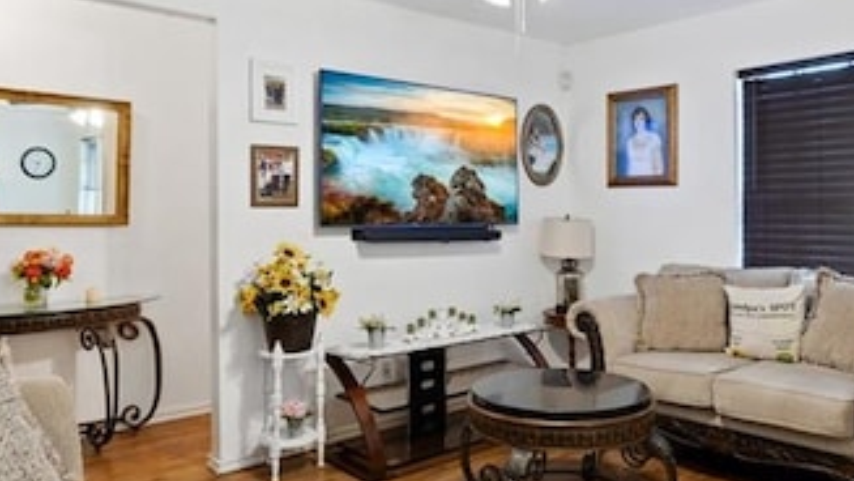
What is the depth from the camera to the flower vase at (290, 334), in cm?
352.5
